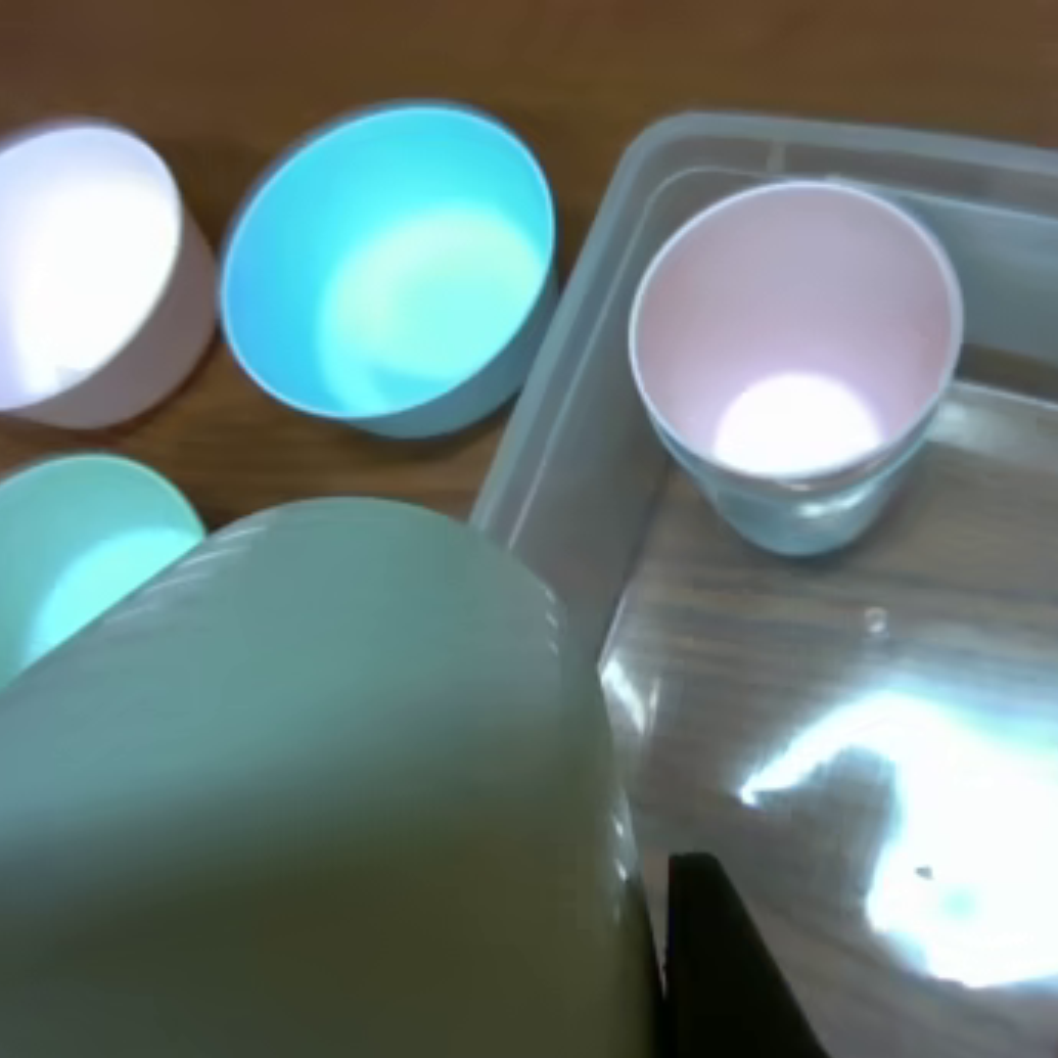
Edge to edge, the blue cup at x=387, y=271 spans 115 mm.
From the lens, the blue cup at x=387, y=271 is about 388 mm away.
